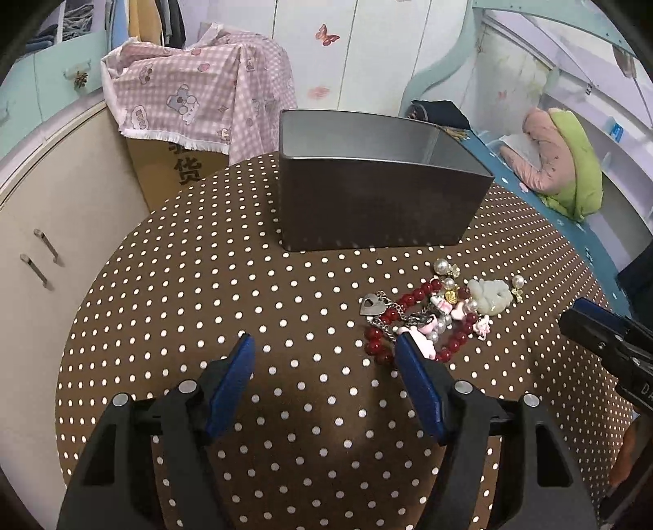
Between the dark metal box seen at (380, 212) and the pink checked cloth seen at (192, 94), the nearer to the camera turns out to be the dark metal box.
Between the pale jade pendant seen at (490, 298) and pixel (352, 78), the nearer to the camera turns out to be the pale jade pendant seen at (490, 298).
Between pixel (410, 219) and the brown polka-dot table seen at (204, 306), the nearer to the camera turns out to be the brown polka-dot table seen at (204, 306).
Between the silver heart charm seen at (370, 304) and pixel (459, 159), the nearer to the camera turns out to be the silver heart charm seen at (370, 304).
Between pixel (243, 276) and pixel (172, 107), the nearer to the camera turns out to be pixel (243, 276).
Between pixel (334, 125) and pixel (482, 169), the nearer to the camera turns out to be pixel (482, 169).
